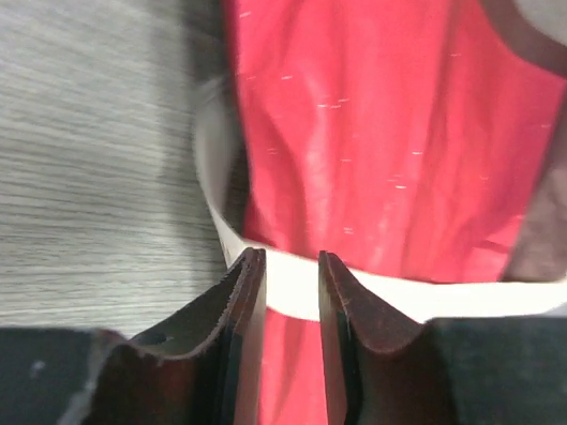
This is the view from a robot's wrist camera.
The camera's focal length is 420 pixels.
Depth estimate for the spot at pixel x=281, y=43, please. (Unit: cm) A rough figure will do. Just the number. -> 16
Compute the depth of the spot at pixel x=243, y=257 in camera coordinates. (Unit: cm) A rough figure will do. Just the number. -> 14
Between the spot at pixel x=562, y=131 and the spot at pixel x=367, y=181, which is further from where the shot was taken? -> spot at pixel x=562, y=131
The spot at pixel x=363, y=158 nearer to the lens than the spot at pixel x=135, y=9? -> no
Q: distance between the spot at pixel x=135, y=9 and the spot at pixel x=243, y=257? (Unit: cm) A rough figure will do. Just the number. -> 10
